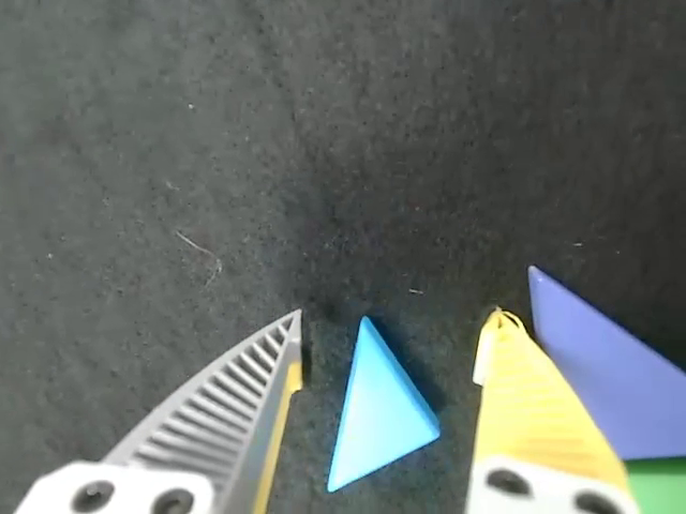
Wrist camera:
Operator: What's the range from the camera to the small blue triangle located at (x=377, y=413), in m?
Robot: 0.121
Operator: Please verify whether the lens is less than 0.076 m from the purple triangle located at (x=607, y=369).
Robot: No.
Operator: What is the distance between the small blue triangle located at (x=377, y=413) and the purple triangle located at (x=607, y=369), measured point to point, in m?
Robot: 0.054
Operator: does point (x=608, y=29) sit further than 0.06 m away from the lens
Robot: Yes.
